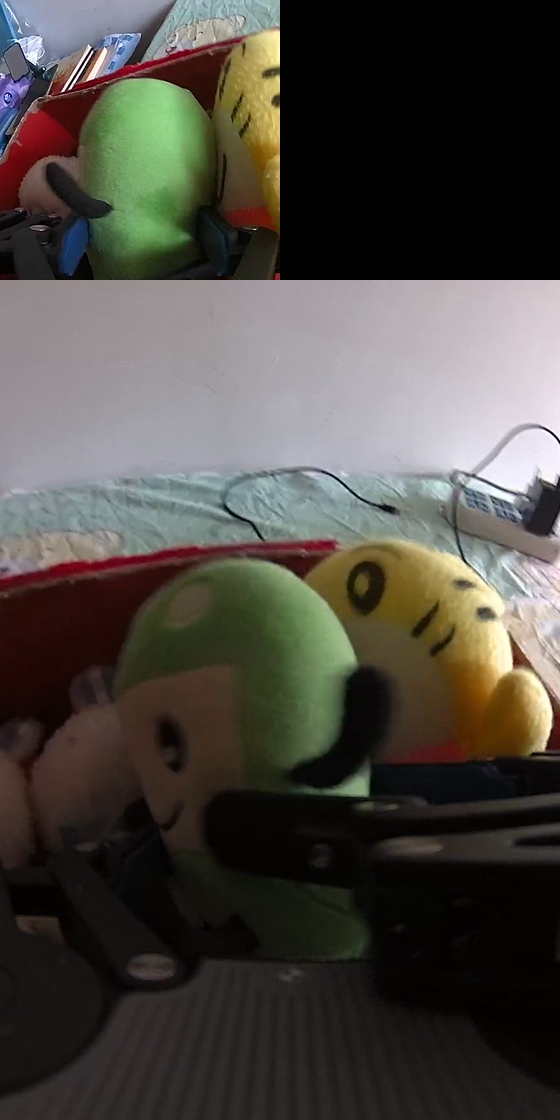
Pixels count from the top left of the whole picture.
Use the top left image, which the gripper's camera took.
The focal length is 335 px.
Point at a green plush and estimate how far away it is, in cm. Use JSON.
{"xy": [144, 163], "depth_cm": 14.1}
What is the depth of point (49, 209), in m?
0.238
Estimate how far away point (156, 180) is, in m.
0.141
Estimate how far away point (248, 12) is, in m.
0.471
